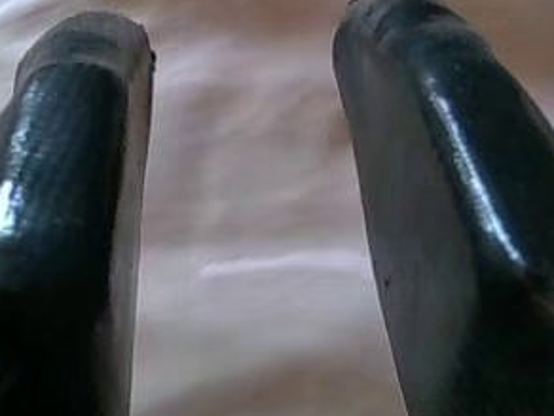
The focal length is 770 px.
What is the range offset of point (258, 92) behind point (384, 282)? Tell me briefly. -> My estimate is 9.9 cm.
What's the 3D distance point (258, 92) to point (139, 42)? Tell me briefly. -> approx 10.4 cm
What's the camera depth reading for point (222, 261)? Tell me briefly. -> It's roughly 17.2 cm from the lens.
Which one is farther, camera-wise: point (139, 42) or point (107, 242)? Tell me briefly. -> The farther one is point (139, 42).
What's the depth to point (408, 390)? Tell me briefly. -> Somewhere near 8.2 cm.
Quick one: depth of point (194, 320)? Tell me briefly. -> About 16.7 cm from the camera.
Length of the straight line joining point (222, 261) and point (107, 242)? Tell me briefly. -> Around 11.1 cm.
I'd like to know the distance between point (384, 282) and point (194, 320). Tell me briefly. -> About 8.6 cm apart.
